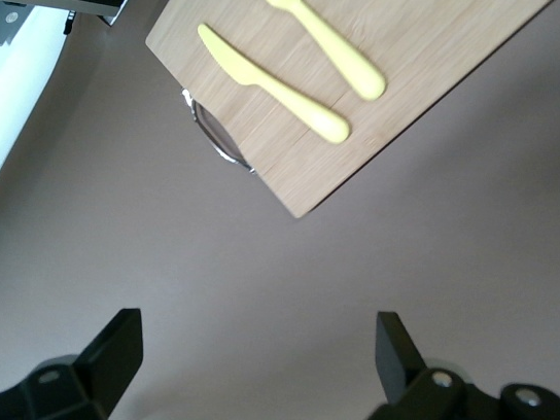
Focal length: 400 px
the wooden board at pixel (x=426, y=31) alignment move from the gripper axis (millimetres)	right 116, up 151
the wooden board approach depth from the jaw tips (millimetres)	153
